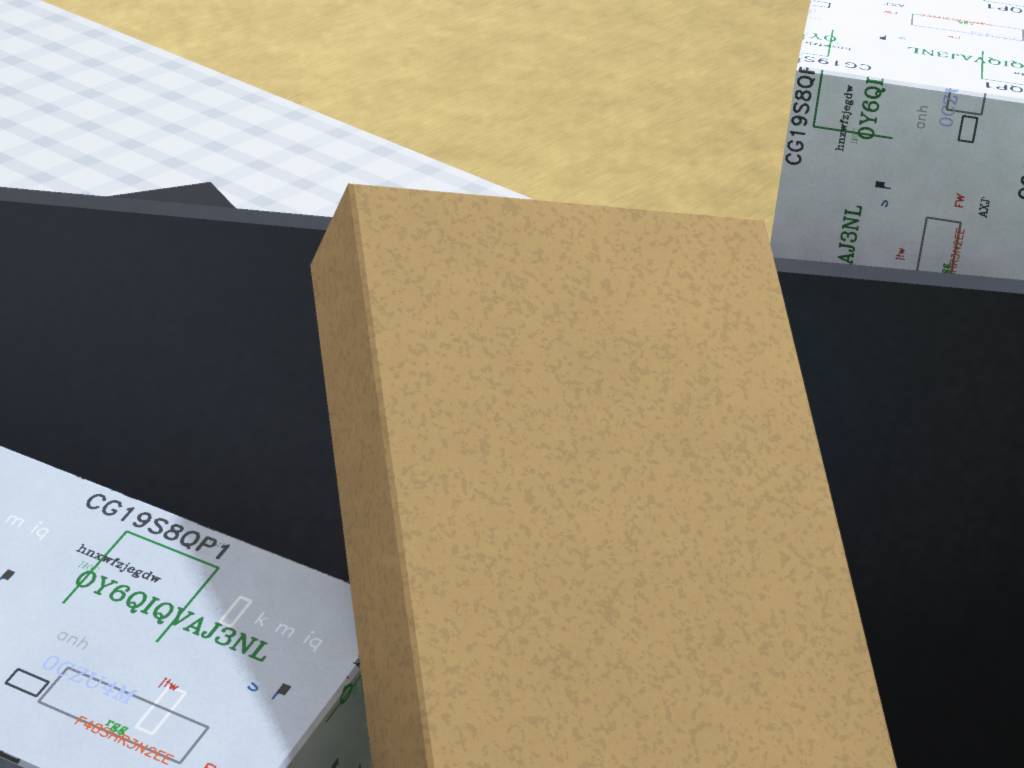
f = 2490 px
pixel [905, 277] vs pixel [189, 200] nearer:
Pixel [905, 277].
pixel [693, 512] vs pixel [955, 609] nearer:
Pixel [693, 512].
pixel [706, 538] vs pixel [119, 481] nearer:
Pixel [706, 538].
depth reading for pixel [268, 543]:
600 mm.
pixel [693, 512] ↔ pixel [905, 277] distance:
142 mm.
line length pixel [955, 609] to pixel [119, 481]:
203 mm.
